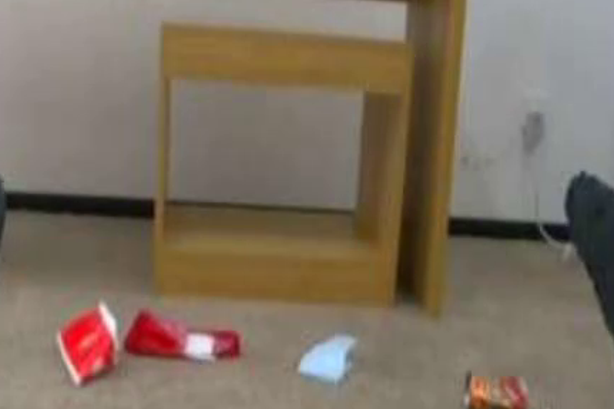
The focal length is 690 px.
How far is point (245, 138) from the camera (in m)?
2.133
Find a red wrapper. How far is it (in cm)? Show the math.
Position in the image: (154, 335)
Edge pixels: (128, 331), (239, 342)
Size in the image = sqrt((239 - 128)**2 + (342 - 331)**2) = 112 px
Real size ~ 21.2 cm
Distance = focal length * real size / size in the image = 690 * 21.2 / 112 = 130.6 cm
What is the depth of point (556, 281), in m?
1.870
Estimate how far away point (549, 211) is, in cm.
221.7
